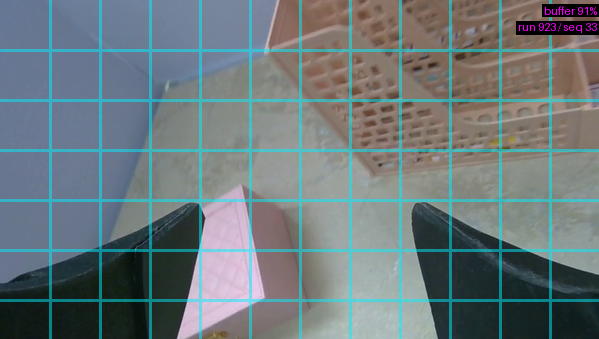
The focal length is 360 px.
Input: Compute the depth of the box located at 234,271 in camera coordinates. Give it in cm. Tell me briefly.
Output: Somewhere near 45.3 cm.
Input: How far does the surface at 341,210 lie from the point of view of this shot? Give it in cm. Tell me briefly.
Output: Depth: 53.6 cm.
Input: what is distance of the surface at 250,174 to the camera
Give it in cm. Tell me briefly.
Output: 67.1 cm or so.
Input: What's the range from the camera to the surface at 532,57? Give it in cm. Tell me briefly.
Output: I'd estimate 39.1 cm.
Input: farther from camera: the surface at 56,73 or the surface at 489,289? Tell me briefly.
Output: Looks like the surface at 56,73.
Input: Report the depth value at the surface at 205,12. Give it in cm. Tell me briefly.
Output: Close to 76.8 cm.
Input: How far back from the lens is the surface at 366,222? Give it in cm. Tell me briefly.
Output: It's 50.6 cm away.
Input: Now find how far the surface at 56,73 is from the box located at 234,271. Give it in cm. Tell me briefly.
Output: Roughly 67.2 cm.
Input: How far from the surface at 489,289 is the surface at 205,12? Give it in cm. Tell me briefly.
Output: roughly 81.2 cm
